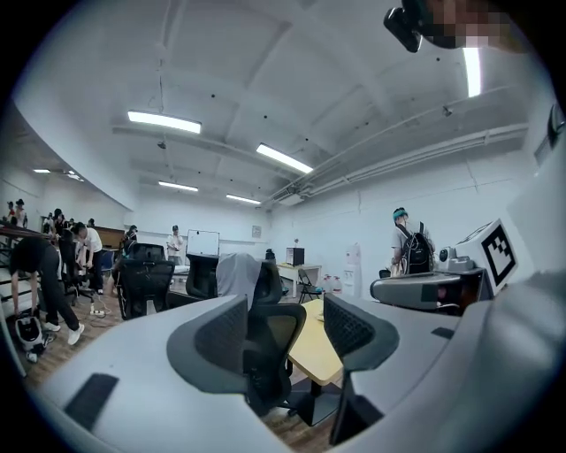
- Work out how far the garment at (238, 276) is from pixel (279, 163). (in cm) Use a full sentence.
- The estimated distance from pixel (279, 163) to the garment at (238, 276) is 371.3 centimetres.
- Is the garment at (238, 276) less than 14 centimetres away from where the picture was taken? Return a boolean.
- False
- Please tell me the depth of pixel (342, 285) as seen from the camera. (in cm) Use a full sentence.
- The range from the camera to pixel (342, 285) is 307.6 centimetres.
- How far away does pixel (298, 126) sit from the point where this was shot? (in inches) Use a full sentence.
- The distance between the lens and pixel (298, 126) is 99.8 inches.
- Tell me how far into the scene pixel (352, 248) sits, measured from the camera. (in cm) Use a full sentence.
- The z-distance from the camera to pixel (352, 248) is 302.5 centimetres.
